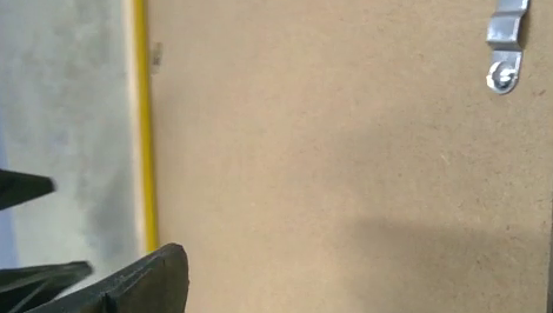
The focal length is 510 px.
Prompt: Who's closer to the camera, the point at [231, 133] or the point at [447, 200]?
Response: Pretty sure it's the point at [447, 200].

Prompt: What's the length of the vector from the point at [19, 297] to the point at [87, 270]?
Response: Around 2.0 in, point to point.

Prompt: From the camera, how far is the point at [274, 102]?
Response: The depth is 8.6 in.

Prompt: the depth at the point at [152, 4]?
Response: Around 13.2 in.

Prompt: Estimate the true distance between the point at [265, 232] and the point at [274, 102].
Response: It's about 2.2 in.

